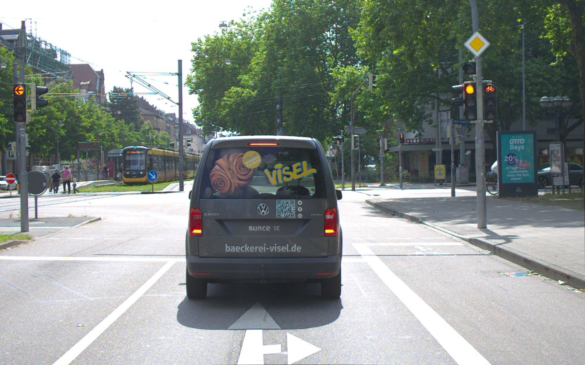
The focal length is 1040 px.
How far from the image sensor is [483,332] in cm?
965

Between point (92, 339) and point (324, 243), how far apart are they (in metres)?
2.95

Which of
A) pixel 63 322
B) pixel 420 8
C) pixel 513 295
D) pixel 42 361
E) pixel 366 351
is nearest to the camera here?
pixel 42 361

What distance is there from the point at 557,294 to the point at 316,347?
15.4 feet

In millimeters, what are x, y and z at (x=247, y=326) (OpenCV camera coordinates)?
(-397, 1373, 9729)

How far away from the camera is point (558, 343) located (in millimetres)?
8979

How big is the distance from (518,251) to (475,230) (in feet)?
18.5

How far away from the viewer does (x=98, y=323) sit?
1002 centimetres

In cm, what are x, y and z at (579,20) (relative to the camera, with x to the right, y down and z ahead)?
(1396, -762, 5055)

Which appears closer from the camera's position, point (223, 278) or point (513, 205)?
point (223, 278)

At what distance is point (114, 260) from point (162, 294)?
4.03m

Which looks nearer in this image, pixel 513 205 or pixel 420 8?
pixel 513 205

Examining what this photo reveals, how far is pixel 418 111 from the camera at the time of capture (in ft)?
252

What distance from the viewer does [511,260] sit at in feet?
54.2

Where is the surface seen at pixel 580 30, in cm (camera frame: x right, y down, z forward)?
(1341, -682, 4833)

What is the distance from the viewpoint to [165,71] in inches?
2479

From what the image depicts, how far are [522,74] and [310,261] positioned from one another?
65.6 metres

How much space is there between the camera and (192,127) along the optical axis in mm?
63495

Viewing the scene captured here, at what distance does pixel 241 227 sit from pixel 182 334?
6.07 ft

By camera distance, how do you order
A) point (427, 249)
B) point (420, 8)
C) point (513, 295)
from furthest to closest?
1. point (420, 8)
2. point (427, 249)
3. point (513, 295)

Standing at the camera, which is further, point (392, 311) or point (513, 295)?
point (513, 295)

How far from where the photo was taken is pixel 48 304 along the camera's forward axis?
1120 centimetres

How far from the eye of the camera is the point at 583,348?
28.7 ft
